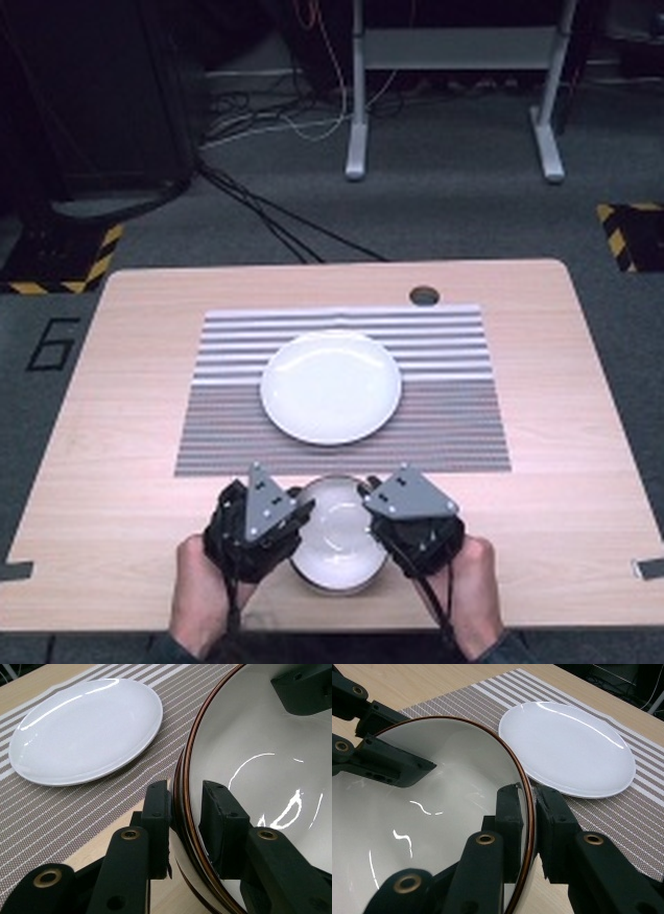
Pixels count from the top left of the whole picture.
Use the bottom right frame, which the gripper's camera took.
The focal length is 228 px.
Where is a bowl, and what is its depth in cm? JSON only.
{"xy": [415, 836], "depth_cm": 14.9}
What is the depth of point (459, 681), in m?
0.41
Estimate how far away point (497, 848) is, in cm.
6.4
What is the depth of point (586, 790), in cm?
27.5
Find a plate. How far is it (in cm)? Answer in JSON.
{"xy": [568, 748], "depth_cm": 33.5}
